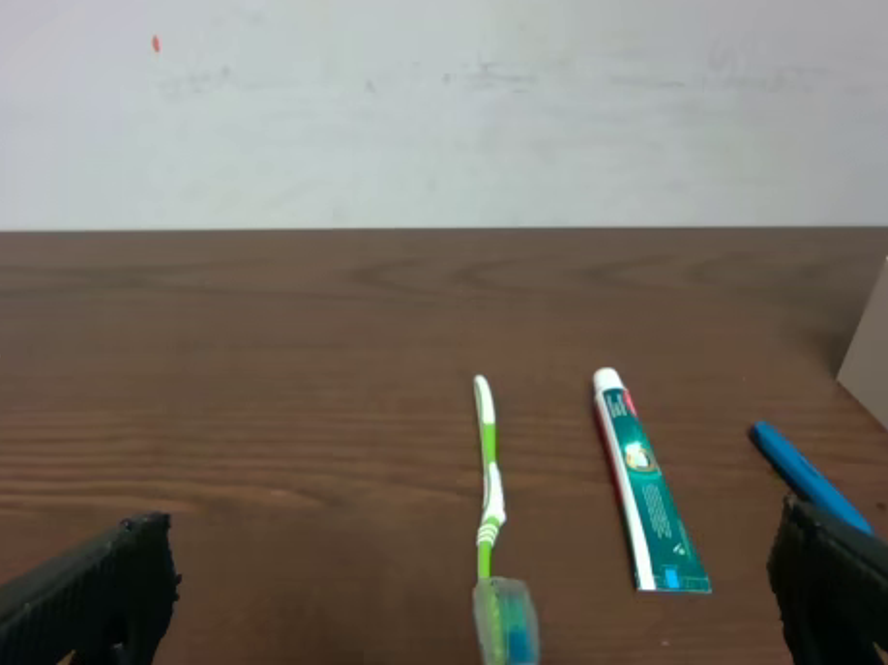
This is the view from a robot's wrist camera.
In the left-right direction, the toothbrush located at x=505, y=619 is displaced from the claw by 2 cm right.
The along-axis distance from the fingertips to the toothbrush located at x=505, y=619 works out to 10 cm.
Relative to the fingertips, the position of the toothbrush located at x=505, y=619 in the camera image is lower.
